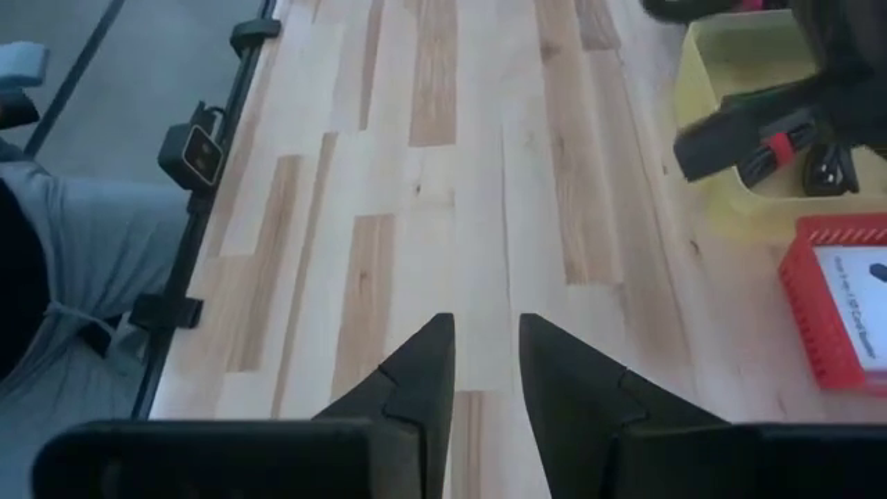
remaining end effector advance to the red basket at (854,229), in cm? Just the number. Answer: 18.3
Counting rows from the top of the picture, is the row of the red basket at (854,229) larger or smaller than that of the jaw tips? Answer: smaller
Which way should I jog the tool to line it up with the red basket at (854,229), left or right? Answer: right
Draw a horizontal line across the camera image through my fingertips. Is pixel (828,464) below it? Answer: yes
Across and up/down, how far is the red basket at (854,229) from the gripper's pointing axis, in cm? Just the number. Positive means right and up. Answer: 25.6, -3.3
